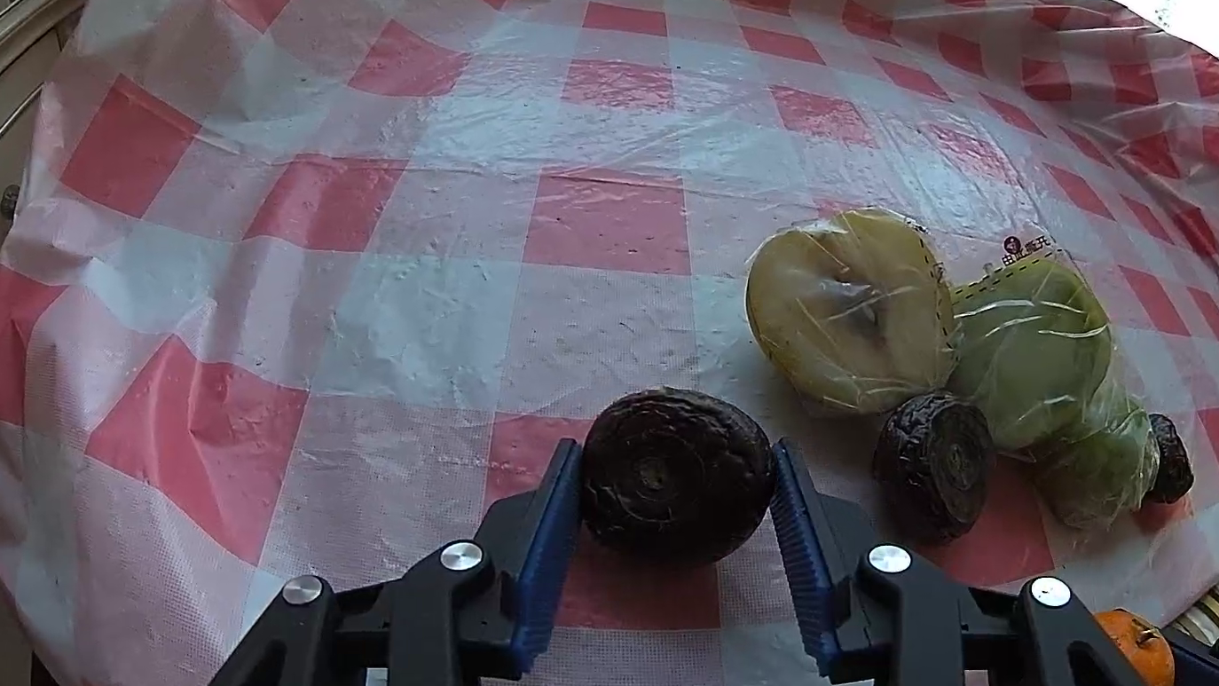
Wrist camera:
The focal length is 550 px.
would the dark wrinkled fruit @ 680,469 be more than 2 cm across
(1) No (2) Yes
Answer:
(2)
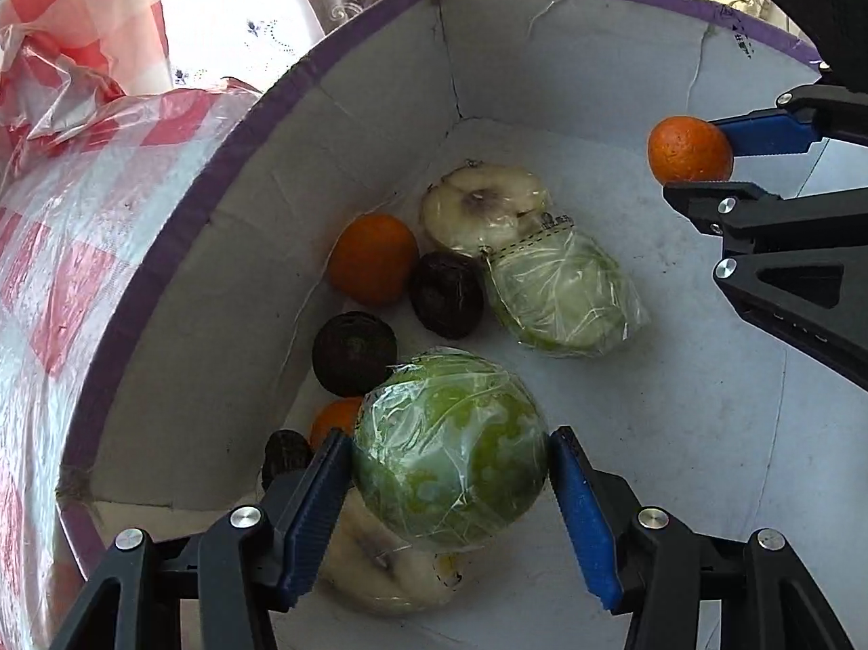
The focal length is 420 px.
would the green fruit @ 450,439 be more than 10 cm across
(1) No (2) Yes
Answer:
(1)
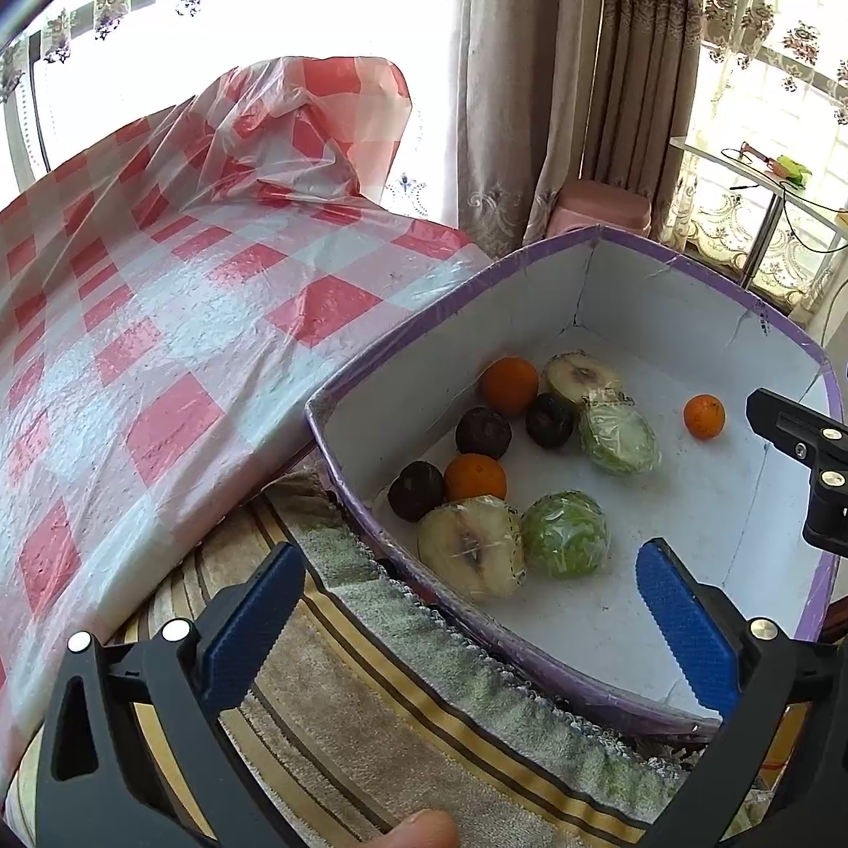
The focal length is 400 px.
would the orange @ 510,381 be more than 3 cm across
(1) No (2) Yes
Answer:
(2)
